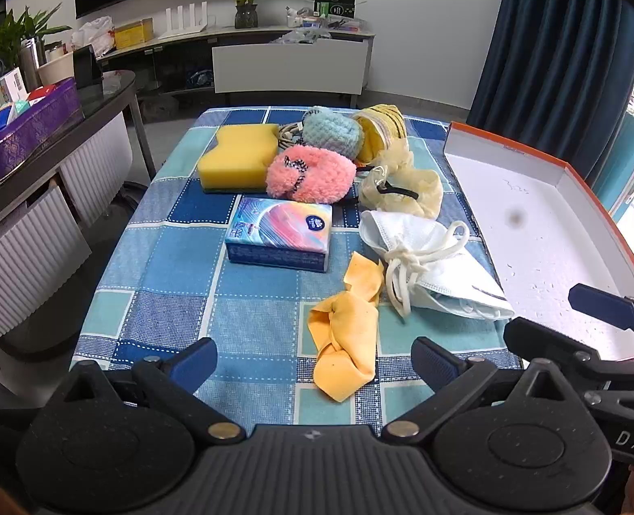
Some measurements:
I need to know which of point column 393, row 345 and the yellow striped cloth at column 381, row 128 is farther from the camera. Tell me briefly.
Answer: The yellow striped cloth at column 381, row 128 lies farther out.
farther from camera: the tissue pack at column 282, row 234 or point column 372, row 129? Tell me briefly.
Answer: The more distant is point column 372, row 129.
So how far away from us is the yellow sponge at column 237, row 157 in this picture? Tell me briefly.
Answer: 0.262 m.
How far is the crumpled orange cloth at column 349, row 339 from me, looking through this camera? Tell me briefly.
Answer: Maybe 0.160 m.
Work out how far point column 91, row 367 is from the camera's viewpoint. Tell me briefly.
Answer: About 0.074 m from the camera.
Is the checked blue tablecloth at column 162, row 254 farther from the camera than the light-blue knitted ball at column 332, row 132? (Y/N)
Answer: N.
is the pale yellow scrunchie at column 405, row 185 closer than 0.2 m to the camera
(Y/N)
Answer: N.
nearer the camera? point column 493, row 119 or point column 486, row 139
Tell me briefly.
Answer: It's point column 486, row 139.
